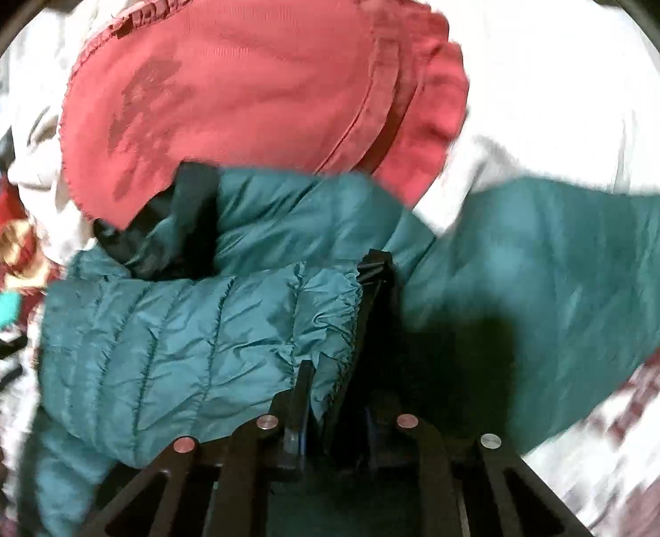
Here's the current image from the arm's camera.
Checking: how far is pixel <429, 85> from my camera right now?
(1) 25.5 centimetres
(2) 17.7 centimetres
2
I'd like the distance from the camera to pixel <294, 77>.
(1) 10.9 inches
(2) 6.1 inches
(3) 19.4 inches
2
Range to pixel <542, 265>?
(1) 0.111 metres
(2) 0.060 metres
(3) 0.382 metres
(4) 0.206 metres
1
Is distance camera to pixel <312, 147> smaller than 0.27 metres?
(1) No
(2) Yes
2
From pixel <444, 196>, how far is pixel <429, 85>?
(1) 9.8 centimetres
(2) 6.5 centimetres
1
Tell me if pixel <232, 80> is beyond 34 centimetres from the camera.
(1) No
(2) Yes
1
